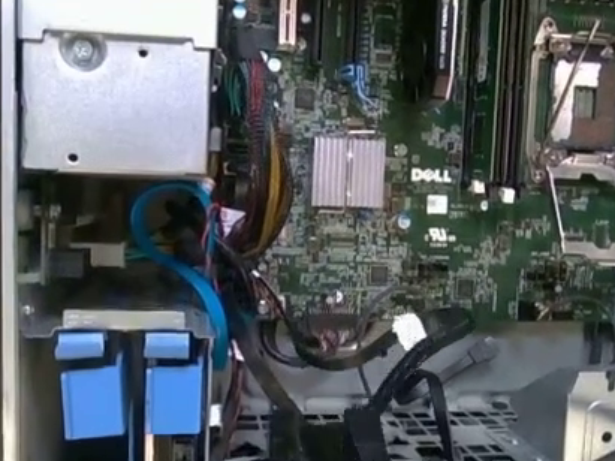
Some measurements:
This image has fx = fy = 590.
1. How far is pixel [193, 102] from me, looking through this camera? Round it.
0.20 metres.
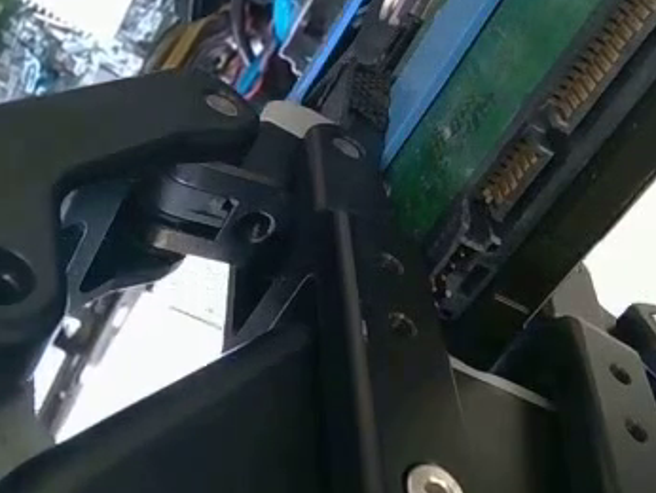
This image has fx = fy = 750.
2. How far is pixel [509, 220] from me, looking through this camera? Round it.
0.10 metres.
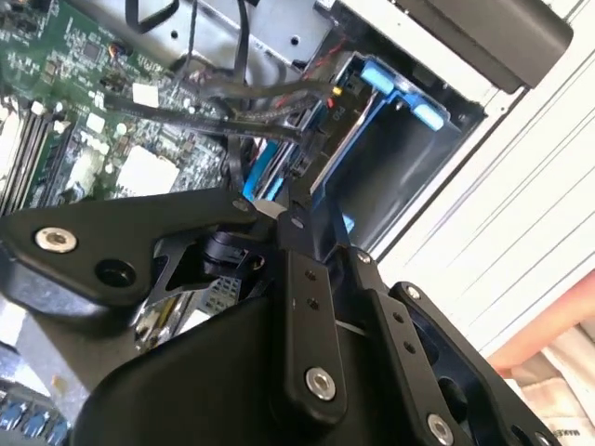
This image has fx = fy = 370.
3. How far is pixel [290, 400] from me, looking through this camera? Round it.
0.06 metres.
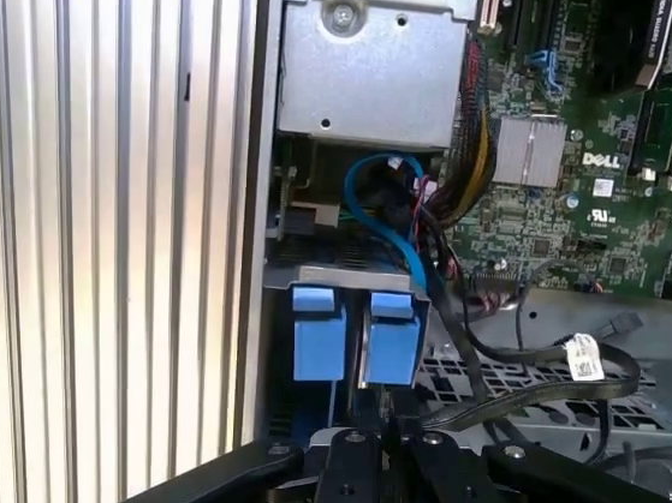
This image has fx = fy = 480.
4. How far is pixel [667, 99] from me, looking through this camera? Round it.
0.29 metres.
